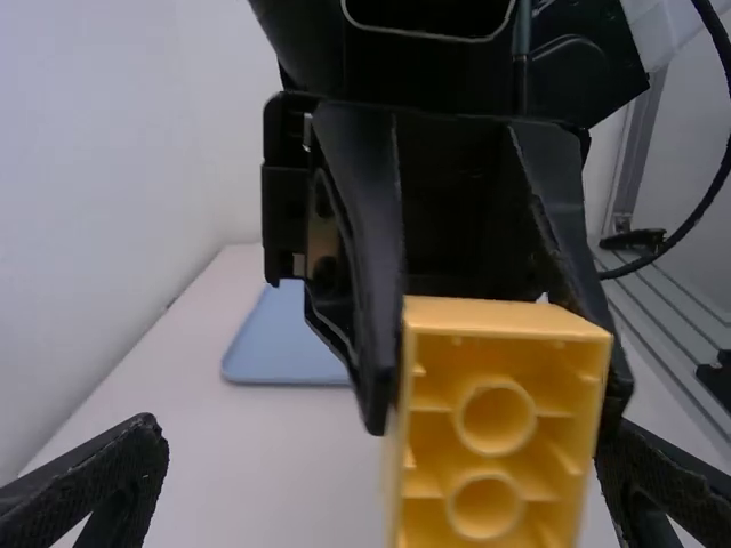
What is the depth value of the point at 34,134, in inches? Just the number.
18.4

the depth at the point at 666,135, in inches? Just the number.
30.0

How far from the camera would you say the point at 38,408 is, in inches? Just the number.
18.4

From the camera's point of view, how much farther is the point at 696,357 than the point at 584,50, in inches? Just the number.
13.1

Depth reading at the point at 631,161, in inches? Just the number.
31.4

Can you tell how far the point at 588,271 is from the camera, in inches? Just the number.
3.3

